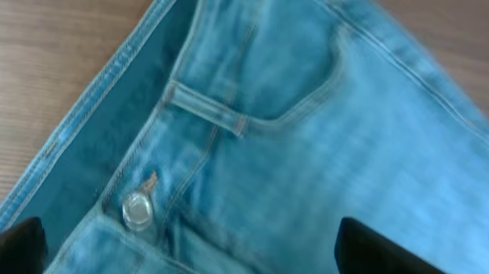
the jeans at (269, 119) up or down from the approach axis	down
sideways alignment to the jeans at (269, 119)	5cm right
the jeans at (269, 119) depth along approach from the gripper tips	13cm
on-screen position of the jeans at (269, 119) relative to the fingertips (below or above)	above
